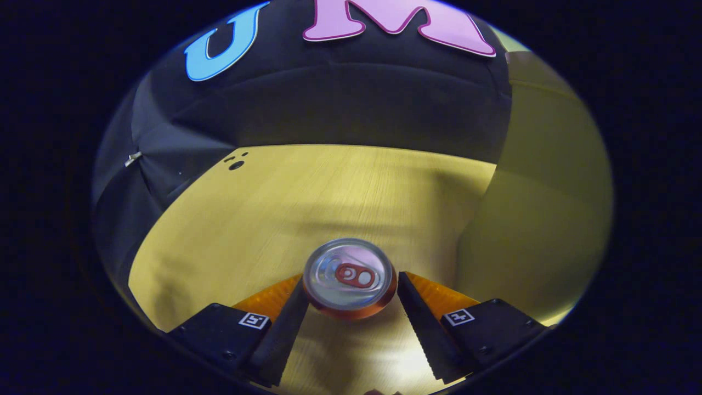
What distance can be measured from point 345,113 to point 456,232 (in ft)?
1.127

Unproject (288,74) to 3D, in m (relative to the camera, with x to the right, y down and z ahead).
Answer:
(-0.129, -0.302, 0.255)

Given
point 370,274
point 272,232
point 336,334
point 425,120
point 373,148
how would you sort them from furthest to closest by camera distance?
point 373,148 > point 425,120 > point 272,232 > point 336,334 > point 370,274

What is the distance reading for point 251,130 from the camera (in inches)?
17.23

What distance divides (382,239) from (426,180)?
17.4 cm

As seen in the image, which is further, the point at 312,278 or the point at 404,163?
the point at 404,163

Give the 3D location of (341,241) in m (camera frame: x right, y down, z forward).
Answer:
(-0.006, 0.028, 0.108)

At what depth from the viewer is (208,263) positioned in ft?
0.659

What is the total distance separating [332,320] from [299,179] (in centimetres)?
29.4

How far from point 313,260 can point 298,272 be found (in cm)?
12.3

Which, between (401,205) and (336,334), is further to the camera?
(401,205)

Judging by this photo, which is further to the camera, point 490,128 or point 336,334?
point 490,128

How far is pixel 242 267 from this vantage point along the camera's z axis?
0.202m

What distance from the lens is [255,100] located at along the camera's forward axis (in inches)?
12.76

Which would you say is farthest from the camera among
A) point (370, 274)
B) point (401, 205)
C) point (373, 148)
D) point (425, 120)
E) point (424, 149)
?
point (373, 148)

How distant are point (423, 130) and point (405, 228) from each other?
262 mm

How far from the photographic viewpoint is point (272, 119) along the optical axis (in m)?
0.389

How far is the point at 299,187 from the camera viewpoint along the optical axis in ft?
1.082

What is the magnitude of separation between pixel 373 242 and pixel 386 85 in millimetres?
314

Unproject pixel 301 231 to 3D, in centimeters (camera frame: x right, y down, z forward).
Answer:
(-7.2, 4.8, 24.9)

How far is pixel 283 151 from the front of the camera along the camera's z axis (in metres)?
0.467

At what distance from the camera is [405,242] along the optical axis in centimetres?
22.3

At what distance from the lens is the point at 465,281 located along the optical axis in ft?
0.473
